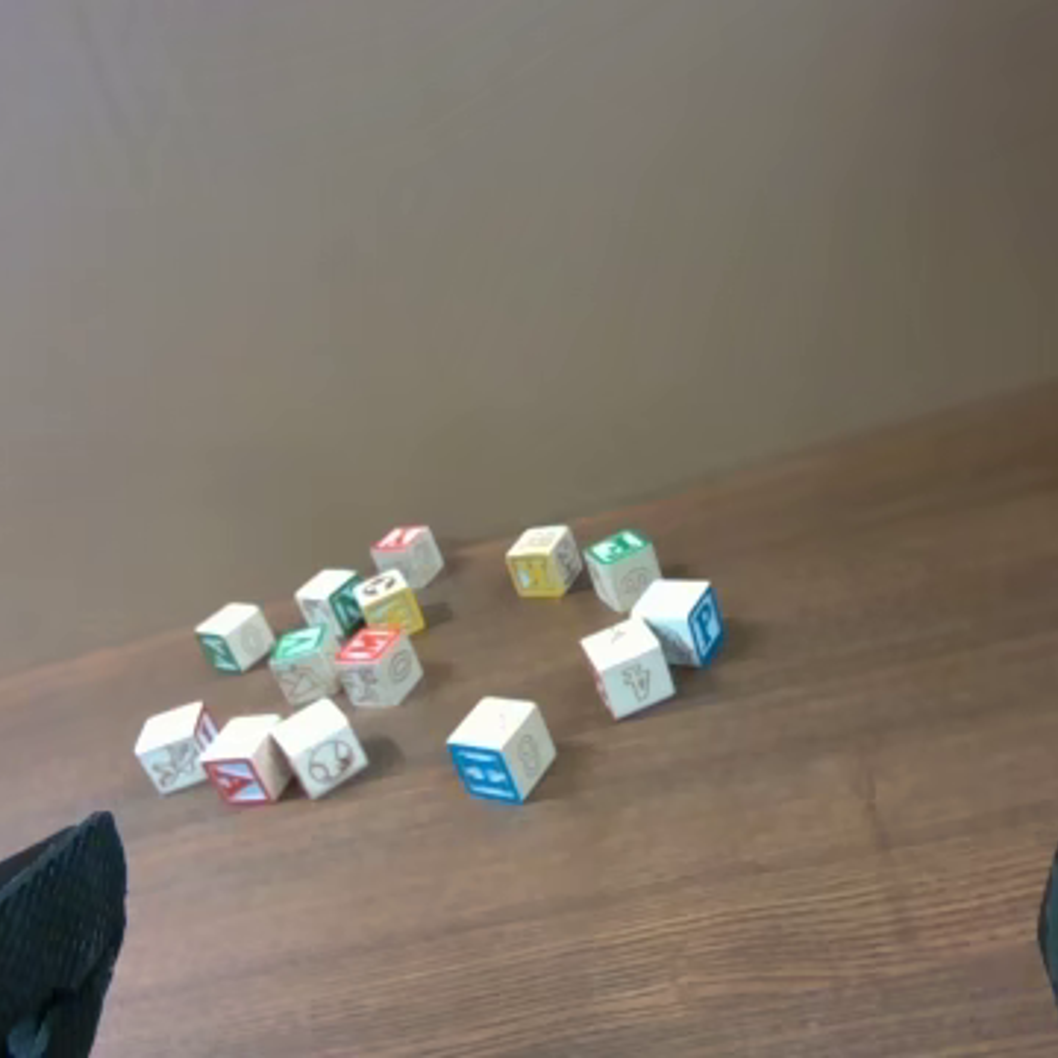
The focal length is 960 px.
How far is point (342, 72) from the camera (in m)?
0.521
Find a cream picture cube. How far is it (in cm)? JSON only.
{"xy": [321, 750], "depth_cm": 43.6}
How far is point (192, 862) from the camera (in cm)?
42.5
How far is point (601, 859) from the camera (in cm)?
35.5
